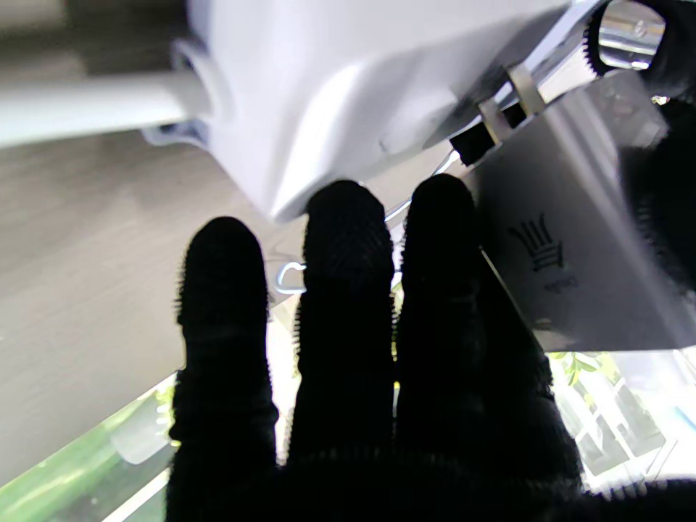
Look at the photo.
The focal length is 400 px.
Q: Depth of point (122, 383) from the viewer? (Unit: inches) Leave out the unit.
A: 11.8
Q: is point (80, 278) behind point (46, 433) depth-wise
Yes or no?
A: no
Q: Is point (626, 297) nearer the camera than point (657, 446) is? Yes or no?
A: yes
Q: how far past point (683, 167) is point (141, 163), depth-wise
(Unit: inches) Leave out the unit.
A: 1.2
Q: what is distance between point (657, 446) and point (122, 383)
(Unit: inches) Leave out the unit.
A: 35.8
